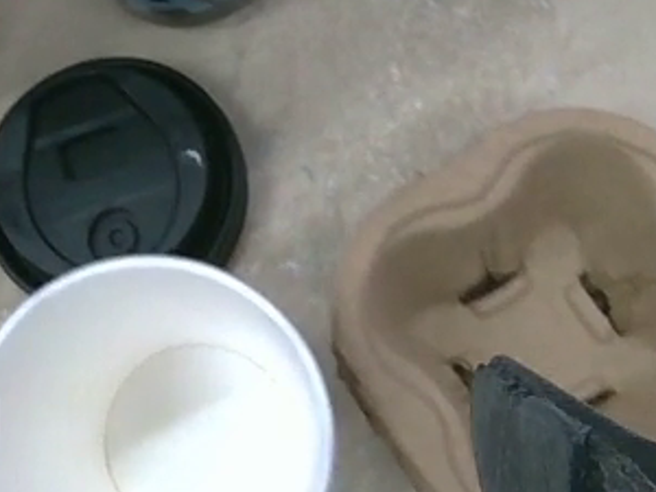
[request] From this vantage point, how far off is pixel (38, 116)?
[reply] 30.0 cm
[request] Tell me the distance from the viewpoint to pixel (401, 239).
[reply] 25.0 cm
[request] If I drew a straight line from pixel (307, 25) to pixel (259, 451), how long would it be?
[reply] 14.7 cm
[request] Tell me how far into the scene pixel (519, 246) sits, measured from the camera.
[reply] 28.0 cm
